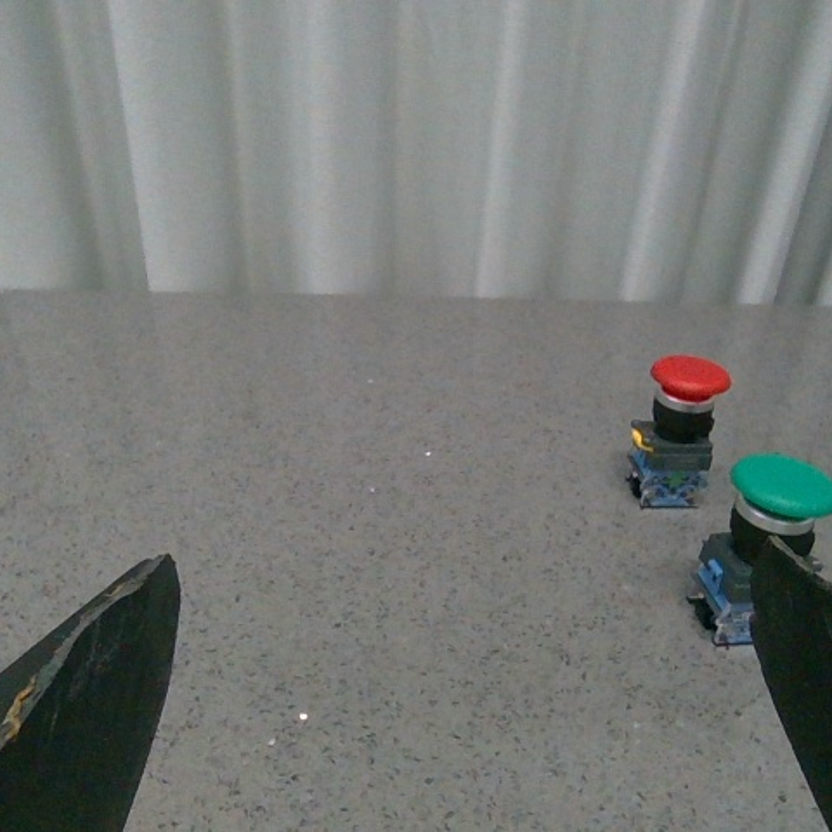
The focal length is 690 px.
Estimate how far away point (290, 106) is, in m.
0.60
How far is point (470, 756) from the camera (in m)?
0.24
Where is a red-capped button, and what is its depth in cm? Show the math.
Position in the image: (689, 377)
Edge pixels: (654, 378), (730, 378)
Apparent size = 730 - 654 = 76 px
True size: about 3.6 cm
Distance from the camera = focal length * true size / apparent size = 690 * 3.6 / 76 = 32.7 cm
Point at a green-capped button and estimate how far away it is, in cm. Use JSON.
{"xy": [784, 486], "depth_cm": 26.3}
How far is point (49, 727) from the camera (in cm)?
6.7
